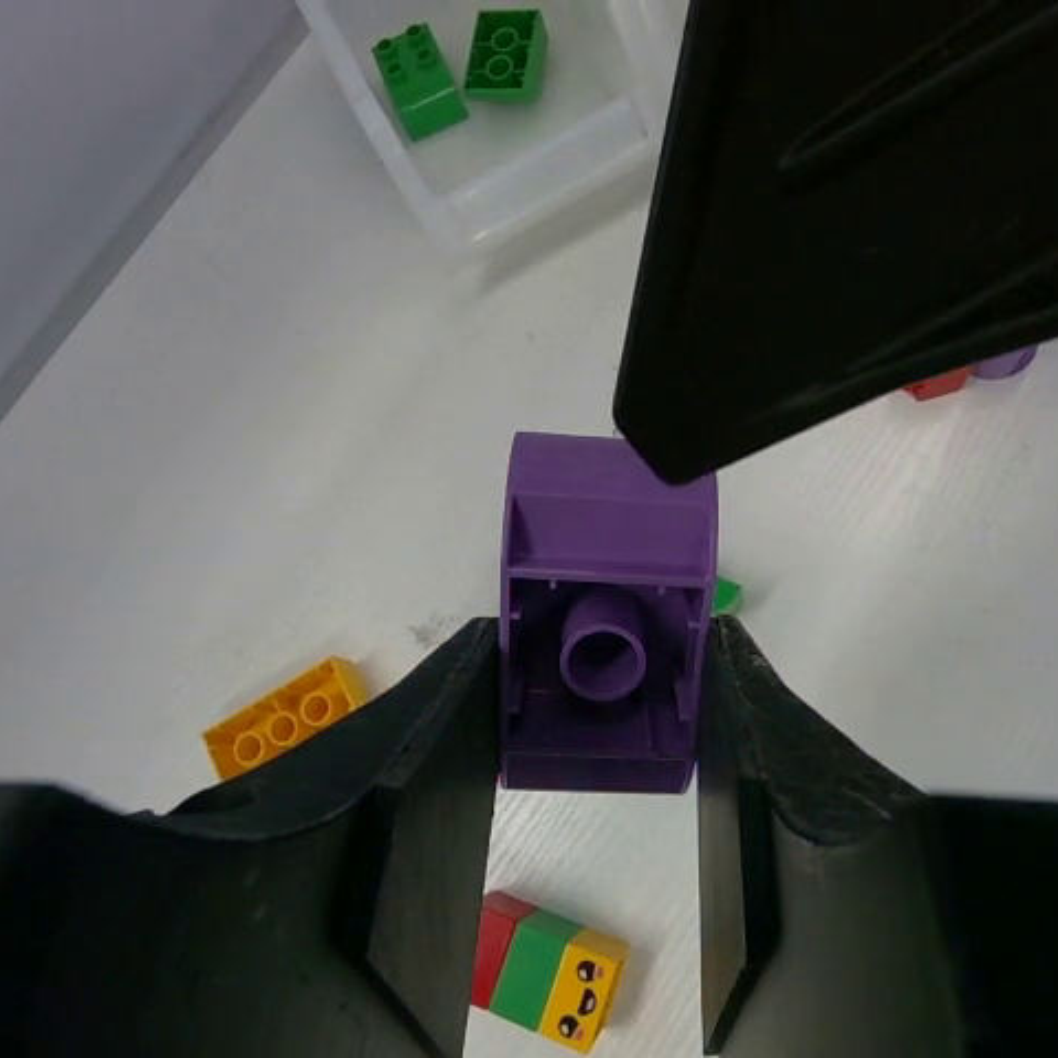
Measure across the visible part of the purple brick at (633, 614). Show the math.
True size ≈ 3.0 cm
Edges: (500, 610), (707, 617)
Apparent size = √((707 - 500)² + (617 - 610)²) = 207 px
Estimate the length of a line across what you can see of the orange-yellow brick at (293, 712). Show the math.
True size ≈ 6.6 cm
Edges: (215, 759), (357, 675)
Apparent size = √((357 - 215)² + (759 - 675)²) = 165 px
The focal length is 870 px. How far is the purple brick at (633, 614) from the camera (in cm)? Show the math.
Depth = focal length × true size / apparent size = 870 × 3.0 / 207 = 12.6 cm
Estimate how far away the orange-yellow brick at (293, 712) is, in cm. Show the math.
Depth = focal length × true size / apparent size = 870 × 6.6 / 165 = 34.8 cm
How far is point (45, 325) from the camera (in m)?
0.456
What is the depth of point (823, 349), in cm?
8.2
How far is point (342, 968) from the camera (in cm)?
6.5
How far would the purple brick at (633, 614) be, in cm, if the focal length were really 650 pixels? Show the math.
Depth = focal length × true size / apparent size = 650 × 3.0 / 207 = 9.4 cm
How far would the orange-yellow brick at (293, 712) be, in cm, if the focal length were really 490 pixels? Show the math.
Depth = focal length × true size / apparent size = 490 × 6.6 / 165 = 19.6 cm
